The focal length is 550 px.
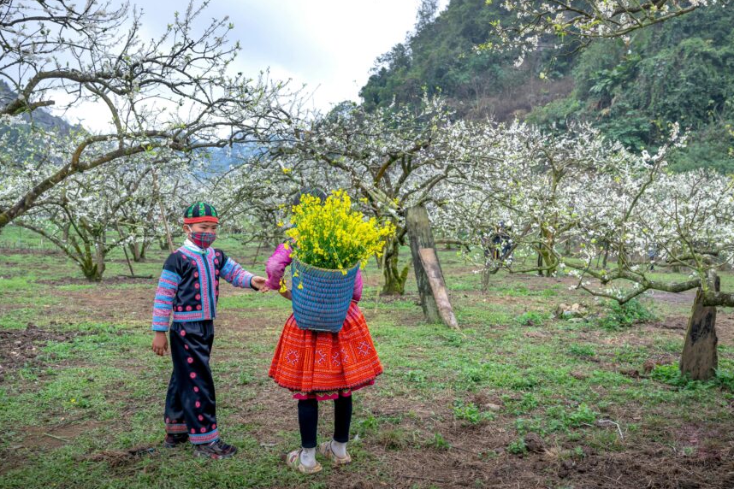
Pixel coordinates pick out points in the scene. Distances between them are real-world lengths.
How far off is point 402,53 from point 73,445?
2024 inches

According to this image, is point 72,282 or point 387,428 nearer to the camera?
point 387,428

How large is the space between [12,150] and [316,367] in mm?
10448

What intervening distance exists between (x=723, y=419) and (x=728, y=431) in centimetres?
29

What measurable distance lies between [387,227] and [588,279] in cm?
1316

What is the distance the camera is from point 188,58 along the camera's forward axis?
234 inches

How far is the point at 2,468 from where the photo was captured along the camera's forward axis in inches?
148

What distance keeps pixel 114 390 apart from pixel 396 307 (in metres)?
5.96

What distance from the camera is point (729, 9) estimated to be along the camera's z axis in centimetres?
2918

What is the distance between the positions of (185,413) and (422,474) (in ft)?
5.72

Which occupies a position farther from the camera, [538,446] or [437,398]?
[437,398]

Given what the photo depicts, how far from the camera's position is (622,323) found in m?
8.74

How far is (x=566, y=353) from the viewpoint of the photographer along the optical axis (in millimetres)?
6999

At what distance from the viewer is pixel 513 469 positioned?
3.78 metres

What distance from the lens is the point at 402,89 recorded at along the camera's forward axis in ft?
144

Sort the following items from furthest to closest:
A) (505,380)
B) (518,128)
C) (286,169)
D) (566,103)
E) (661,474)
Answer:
1. (566,103)
2. (518,128)
3. (286,169)
4. (505,380)
5. (661,474)

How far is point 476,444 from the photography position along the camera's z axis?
4.19m

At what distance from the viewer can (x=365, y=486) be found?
3545mm

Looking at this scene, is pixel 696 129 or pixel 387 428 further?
pixel 696 129

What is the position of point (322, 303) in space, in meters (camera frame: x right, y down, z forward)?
(-0.29, 0.38, 3.59)

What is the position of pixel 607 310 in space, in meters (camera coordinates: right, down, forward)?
(3.95, 1.08, 9.23)

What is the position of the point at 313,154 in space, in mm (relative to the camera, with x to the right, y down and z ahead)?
(-716, -1207, 7360)

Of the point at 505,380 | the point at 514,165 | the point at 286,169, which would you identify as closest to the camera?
the point at 505,380
